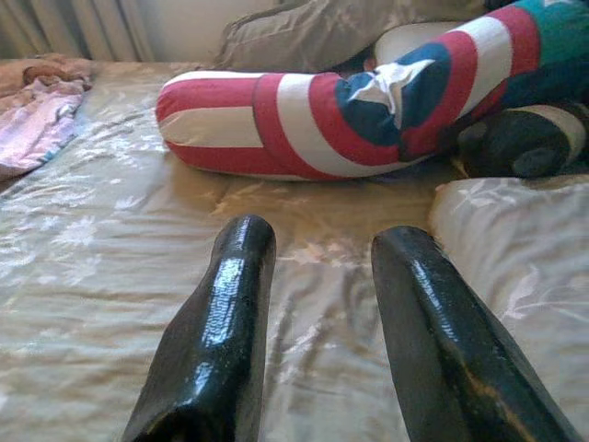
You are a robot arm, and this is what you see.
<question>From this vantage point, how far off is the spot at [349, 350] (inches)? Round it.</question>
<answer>~19 in</answer>
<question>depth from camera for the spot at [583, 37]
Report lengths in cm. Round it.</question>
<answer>~61 cm</answer>
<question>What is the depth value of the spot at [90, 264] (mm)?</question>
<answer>~598 mm</answer>
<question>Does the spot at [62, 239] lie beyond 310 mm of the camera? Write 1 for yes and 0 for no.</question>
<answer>1</answer>
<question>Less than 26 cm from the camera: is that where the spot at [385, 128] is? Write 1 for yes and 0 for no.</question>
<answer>0</answer>
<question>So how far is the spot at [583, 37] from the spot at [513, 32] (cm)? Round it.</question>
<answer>~11 cm</answer>
